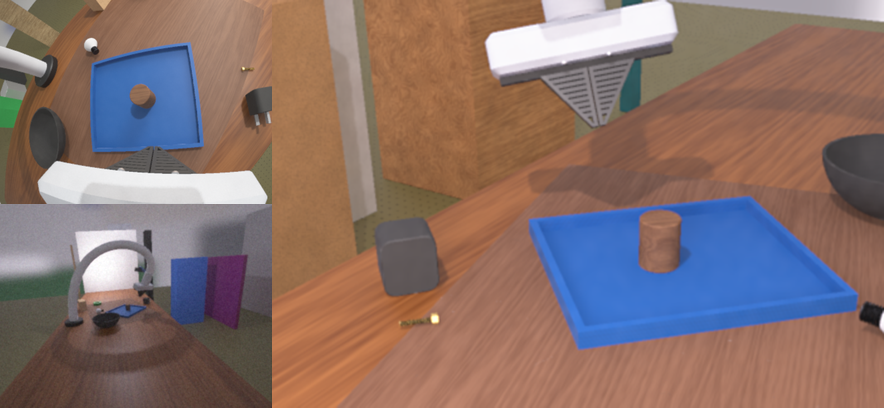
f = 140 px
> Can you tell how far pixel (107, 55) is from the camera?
around 11.2 inches
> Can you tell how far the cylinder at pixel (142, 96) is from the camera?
around 7.8 inches
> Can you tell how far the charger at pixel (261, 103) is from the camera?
around 5.4 inches
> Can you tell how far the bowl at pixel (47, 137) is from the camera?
around 12.1 inches
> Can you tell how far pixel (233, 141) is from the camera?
around 6.9 inches
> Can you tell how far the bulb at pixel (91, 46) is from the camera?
around 10.9 inches
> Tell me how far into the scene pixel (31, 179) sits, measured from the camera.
around 13.2 inches
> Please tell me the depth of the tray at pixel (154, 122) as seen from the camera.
around 8.7 inches
